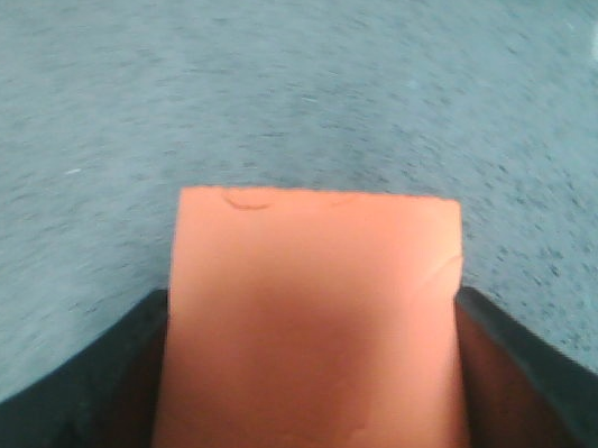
Input: Would you say the spot at x=531, y=422 or the spot at x=355, y=139 is farther from the camera?
Output: spot at x=355, y=139
Input: Say how far the spot at x=355, y=139 is from the spot at x=182, y=73. (Unit: mm) Leave out the unit.
Output: 92
Input: Along the viewing direction, how far away is the spot at x=576, y=271, in mm? Leave out the unit.
Output: 209
